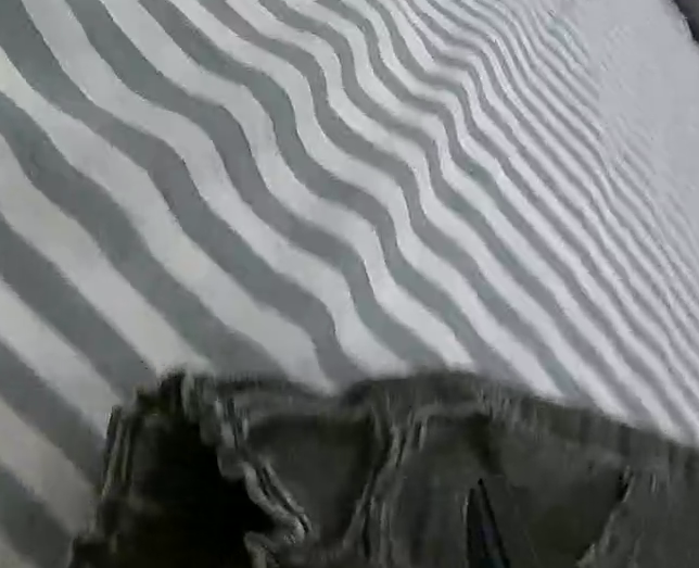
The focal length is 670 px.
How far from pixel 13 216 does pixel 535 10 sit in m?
0.297

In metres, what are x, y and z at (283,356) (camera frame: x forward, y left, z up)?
(0.145, 0.014, -0.016)

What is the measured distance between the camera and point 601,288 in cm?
24.8

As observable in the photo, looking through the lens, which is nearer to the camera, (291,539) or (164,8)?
(291,539)

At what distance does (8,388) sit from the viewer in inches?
4.14

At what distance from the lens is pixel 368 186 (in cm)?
18.3

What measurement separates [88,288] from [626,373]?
19.7cm

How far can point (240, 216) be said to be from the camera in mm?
152

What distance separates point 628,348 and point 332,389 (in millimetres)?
150

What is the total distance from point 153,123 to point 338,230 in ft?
0.177

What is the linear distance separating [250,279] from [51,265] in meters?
0.045

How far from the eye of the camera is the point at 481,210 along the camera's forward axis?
0.214 meters

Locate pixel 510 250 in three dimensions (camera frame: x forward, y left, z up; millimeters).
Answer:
(216, -53, 11)

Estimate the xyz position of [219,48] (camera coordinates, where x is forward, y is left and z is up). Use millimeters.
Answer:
(168, 35, 63)

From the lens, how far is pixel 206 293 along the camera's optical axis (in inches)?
5.45

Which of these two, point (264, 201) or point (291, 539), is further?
point (264, 201)

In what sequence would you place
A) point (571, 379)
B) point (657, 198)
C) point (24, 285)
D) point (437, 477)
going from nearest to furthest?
1. point (24, 285)
2. point (437, 477)
3. point (571, 379)
4. point (657, 198)

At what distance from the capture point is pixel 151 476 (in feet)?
0.367

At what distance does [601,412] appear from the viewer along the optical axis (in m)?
0.217

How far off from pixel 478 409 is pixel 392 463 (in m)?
0.035

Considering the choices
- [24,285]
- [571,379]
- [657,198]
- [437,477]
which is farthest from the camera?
[657,198]

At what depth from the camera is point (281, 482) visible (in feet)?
0.396

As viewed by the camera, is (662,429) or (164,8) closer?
(164,8)
